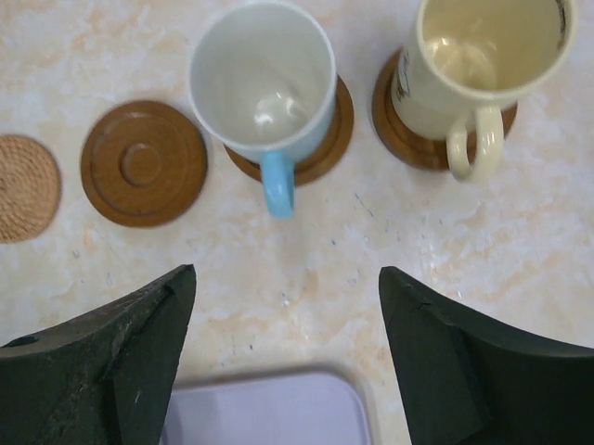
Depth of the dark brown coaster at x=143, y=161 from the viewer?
The range from the camera to the dark brown coaster at x=143, y=161 is 307mm.
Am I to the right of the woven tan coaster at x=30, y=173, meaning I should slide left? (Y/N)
Y
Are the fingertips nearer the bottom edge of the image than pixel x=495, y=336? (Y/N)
N.
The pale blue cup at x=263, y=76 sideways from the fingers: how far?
The lateral offset of the pale blue cup at x=263, y=76 from the gripper fingertips is 20mm left.
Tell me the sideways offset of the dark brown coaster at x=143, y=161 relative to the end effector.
Taken left-right from the claw, the dark brown coaster at x=143, y=161 is located 126mm left.
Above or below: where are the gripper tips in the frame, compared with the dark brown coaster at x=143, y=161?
In the frame, the gripper tips are below the dark brown coaster at x=143, y=161.
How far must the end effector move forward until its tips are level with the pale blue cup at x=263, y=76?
Ignoring sideways offset, the pale blue cup at x=263, y=76 is ahead of the fingertips along the tool axis by 170mm.
